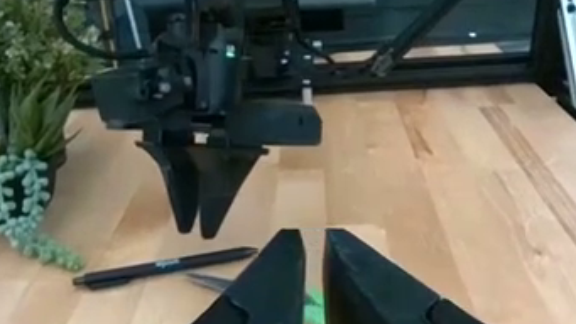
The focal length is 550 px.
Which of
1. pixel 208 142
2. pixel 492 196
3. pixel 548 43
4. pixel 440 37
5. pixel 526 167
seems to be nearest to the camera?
pixel 208 142

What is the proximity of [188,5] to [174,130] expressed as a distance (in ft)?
0.297

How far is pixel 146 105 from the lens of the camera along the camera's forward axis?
0.366m

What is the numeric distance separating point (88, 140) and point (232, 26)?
0.341 meters

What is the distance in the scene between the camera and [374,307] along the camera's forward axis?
72 millimetres

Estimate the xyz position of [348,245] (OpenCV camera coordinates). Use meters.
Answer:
(0.010, 0.015, 0.096)

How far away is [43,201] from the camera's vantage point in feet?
1.559

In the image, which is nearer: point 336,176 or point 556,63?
point 336,176

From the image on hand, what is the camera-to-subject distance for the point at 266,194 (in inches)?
20.42

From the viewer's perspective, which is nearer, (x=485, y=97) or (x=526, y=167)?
(x=526, y=167)

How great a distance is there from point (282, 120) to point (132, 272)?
17.2cm

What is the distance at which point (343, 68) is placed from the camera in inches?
29.51

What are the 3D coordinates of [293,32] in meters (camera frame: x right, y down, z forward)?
(0.006, -0.171, 0.727)

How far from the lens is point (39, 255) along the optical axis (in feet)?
1.457

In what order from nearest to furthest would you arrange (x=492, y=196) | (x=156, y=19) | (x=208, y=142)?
(x=156, y=19), (x=208, y=142), (x=492, y=196)

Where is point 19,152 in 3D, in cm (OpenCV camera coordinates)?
(-23.8, -0.8, 47.2)

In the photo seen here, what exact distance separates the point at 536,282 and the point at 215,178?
0.782 ft

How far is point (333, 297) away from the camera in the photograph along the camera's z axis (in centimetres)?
9.5

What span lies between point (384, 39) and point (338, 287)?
2.219 feet

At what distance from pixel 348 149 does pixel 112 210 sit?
251 mm

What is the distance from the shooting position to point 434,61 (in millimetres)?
753

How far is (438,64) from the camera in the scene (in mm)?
744

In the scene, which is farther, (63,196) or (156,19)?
(63,196)
